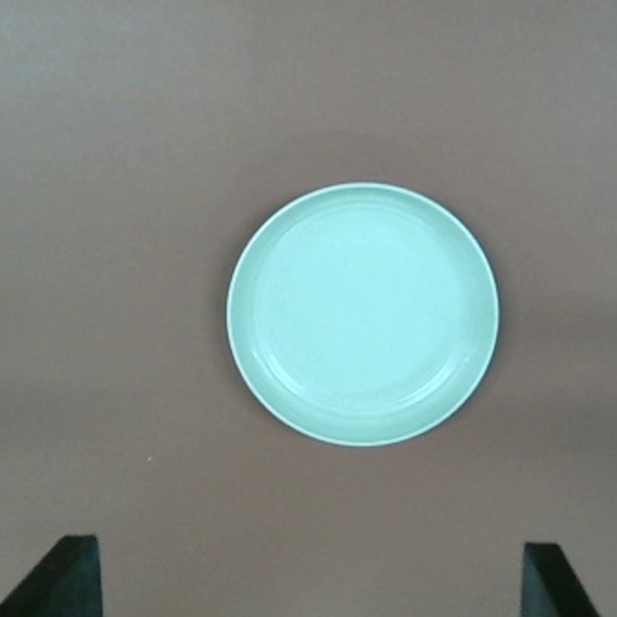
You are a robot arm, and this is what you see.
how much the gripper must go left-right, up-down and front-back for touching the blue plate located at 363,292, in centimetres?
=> 1.3 cm to the right, then 1.7 cm up, then 38.4 cm forward.
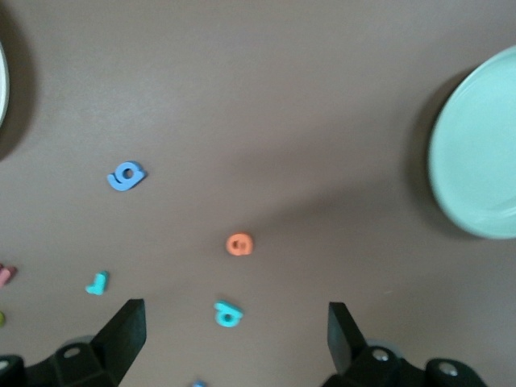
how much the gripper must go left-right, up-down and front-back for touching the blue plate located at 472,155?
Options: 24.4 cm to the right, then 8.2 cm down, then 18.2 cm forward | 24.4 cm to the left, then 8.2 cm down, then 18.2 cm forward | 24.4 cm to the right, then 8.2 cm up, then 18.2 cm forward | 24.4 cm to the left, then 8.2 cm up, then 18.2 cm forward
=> 24.4 cm to the right, then 8.2 cm up, then 18.2 cm forward
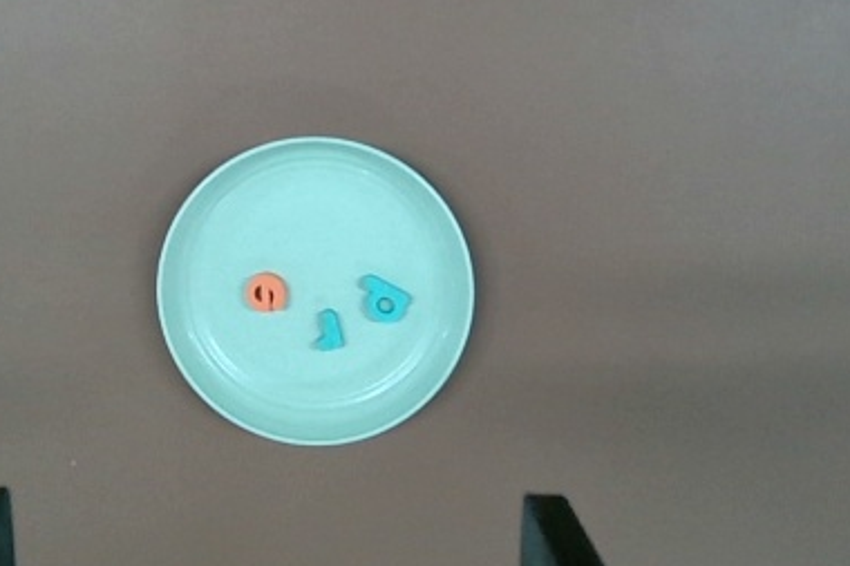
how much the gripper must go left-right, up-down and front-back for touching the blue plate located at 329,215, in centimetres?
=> 1.3 cm to the right, then 0.3 cm up, then 39.5 cm forward.
